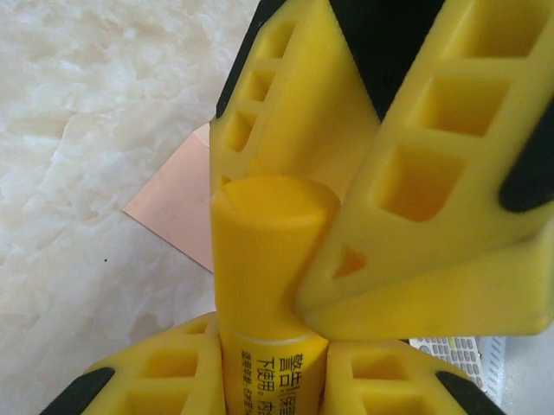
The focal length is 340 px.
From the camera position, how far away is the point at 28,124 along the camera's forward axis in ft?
0.922

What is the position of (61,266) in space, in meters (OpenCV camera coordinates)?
(-0.159, 0.043, 0.255)

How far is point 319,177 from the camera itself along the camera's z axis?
0.091m

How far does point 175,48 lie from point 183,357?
0.391 meters

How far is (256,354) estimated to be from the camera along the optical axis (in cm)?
6.8

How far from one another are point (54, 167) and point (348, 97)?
275 millimetres

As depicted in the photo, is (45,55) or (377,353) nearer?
(377,353)

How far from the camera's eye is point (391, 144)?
0.167 feet

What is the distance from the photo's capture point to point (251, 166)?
77mm

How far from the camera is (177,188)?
32.3cm

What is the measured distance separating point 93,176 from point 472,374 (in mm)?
456

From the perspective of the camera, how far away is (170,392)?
0.058m

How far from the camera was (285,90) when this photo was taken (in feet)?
0.250

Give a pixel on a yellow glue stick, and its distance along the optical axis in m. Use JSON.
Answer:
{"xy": [269, 286], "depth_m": 0.059}

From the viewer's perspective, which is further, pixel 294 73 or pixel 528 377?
pixel 528 377

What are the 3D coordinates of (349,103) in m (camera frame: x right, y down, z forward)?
(0.021, -0.028, 0.090)

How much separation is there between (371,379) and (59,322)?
9.91 inches

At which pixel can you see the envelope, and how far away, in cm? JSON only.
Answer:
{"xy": [174, 208], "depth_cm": 31.4}

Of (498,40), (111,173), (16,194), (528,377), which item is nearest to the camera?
(498,40)
